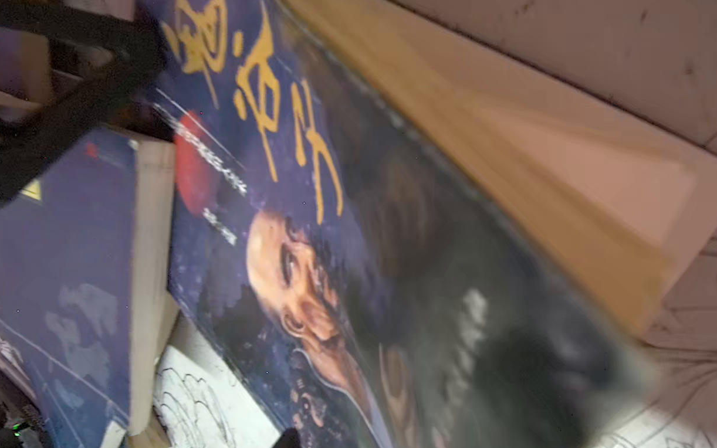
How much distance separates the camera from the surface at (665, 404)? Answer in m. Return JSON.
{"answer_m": 0.095}

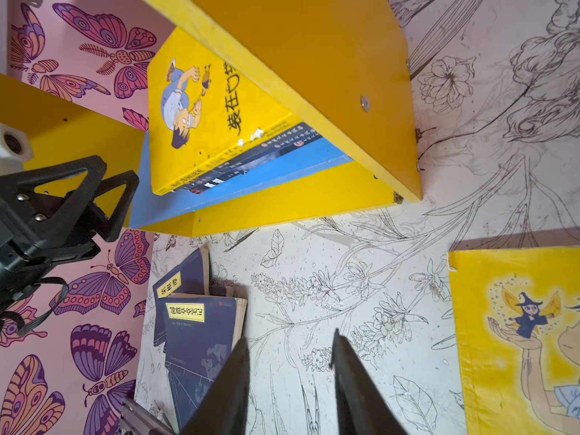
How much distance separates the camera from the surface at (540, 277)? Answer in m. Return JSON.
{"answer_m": 0.190}

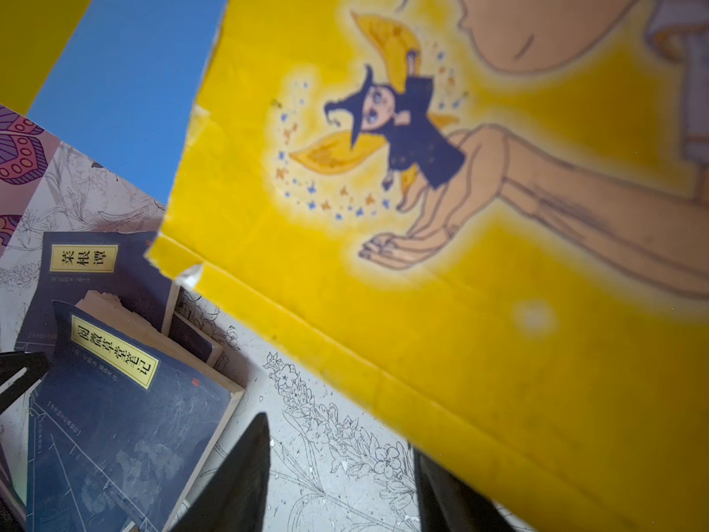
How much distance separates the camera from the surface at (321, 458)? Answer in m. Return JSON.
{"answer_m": 0.258}

